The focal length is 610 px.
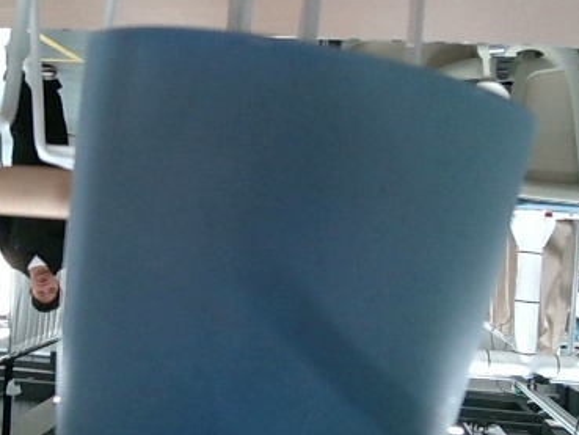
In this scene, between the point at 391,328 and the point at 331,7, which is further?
the point at 331,7

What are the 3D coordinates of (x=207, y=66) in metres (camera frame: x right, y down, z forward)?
(-0.010, -0.019, 0.076)

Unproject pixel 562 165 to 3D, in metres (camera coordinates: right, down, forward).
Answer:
(0.467, -0.088, 1.034)

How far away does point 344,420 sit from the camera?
0.286 ft

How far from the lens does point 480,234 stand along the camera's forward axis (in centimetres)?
8.9

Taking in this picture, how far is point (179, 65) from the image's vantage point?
0.254 feet

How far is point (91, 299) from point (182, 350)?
1.6 centimetres

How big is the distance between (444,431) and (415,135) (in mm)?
53

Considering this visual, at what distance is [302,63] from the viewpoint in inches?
2.96

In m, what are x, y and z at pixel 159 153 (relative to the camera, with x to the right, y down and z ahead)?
(-0.017, -0.008, 0.080)

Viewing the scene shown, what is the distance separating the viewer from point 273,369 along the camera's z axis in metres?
0.083

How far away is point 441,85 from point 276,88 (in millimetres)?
21

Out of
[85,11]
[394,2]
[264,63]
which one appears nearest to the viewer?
[264,63]

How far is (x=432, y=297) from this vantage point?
88 millimetres

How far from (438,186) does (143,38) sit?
0.142ft

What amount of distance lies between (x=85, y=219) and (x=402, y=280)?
0.152ft

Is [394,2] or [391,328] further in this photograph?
[394,2]

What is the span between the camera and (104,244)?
0.086 meters

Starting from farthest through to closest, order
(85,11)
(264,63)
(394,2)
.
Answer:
1. (85,11)
2. (394,2)
3. (264,63)

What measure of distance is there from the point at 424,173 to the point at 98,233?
0.046 m

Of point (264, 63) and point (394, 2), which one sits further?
point (394, 2)

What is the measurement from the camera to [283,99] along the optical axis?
7.6 centimetres

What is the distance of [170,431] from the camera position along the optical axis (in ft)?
0.283
